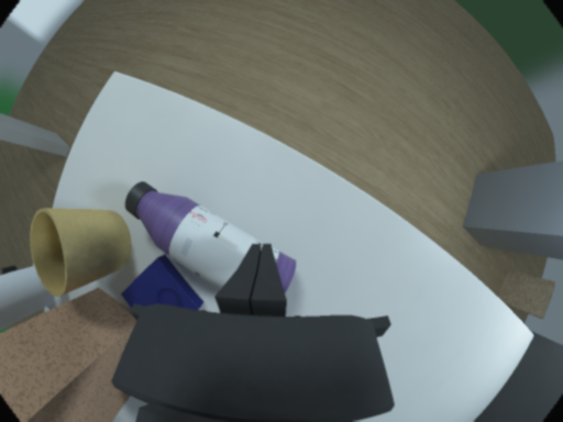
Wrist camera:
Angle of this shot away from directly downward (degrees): 3 degrees
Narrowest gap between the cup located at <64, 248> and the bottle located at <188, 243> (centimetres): 2.7cm
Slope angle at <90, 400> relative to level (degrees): 90 degrees
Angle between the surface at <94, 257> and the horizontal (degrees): 89 degrees
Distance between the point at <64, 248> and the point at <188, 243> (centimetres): 9.5cm
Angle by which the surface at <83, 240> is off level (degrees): 90 degrees
